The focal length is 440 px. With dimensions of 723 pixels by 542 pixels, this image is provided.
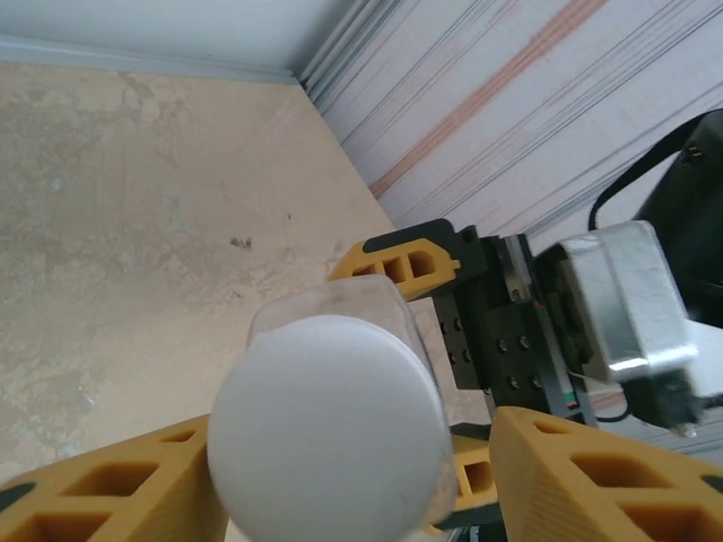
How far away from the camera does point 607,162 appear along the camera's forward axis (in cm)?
63.5

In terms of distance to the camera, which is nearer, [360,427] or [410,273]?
[360,427]

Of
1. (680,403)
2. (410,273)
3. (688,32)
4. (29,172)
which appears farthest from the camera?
(688,32)

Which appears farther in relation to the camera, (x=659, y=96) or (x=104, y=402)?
(x=659, y=96)

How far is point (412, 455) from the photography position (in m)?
0.07

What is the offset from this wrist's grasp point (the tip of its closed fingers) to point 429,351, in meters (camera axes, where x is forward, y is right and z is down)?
(0.583, 0.111, 0.094)

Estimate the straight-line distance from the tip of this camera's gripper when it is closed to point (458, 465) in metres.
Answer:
0.09

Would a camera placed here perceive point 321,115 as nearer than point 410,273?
No

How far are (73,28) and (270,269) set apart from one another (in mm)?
406

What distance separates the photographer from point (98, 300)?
40.0cm

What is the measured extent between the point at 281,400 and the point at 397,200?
79.5cm

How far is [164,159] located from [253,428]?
20.85 inches

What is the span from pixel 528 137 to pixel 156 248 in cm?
56.1

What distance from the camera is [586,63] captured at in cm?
61.8

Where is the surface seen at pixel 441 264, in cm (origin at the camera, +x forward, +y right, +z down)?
(18.0, 3.4, -0.1)

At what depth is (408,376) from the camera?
0.07 meters

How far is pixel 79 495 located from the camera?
0.213 ft

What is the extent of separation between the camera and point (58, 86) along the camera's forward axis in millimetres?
483

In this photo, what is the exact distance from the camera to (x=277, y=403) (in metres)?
0.07

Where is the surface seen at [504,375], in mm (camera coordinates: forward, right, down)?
(188, 63, 46)

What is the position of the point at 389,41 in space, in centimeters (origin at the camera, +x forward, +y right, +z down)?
(77.0, 5.7, -39.9)

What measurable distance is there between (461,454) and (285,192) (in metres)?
0.53

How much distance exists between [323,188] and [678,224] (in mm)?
568

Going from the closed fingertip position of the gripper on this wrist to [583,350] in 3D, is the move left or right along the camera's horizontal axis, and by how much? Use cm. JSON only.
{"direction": "right", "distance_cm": 7.1}

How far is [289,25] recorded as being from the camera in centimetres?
79.2

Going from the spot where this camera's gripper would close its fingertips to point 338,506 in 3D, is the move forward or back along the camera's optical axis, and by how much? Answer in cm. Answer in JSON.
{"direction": "back", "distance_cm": 2.7}

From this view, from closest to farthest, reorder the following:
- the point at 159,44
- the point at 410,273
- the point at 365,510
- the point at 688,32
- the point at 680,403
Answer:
the point at 365,510, the point at 680,403, the point at 410,273, the point at 688,32, the point at 159,44
